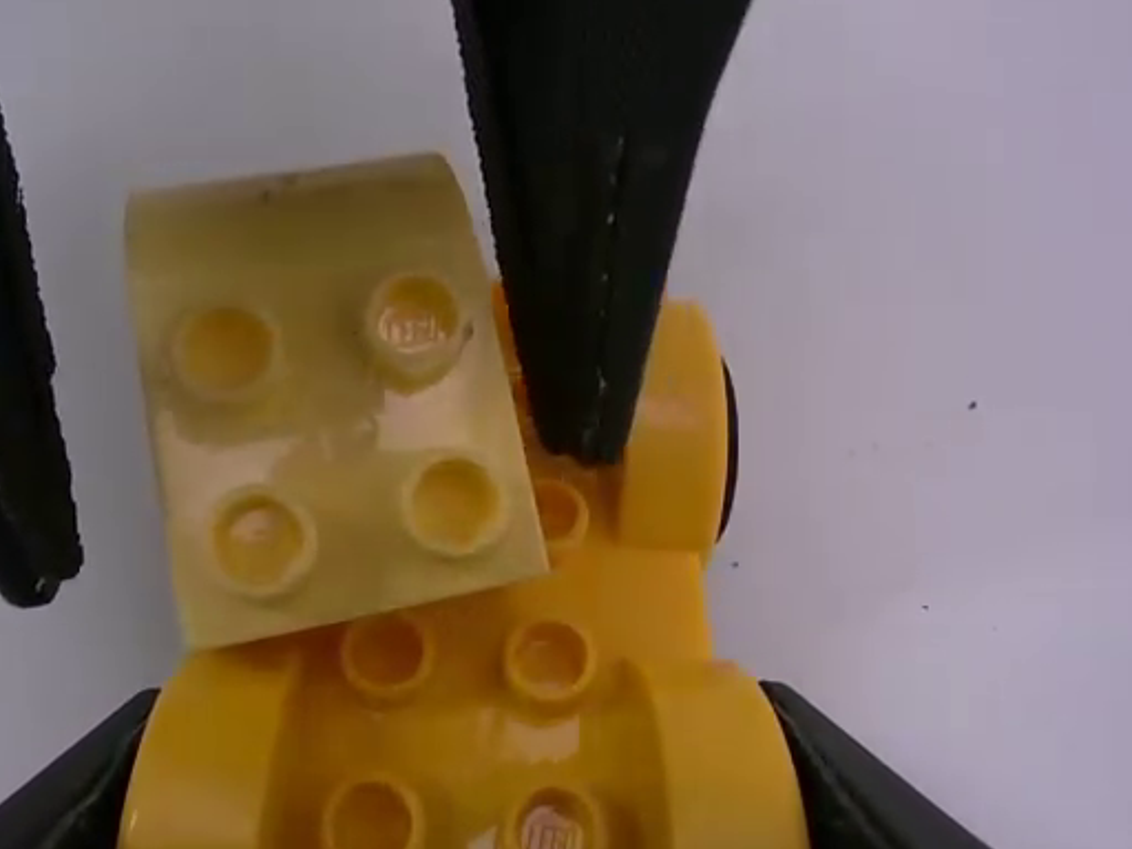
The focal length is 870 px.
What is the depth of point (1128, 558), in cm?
11.6
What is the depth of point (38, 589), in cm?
7.8
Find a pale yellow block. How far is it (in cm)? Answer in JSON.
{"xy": [312, 460], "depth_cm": 7.6}
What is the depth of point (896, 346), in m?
0.136
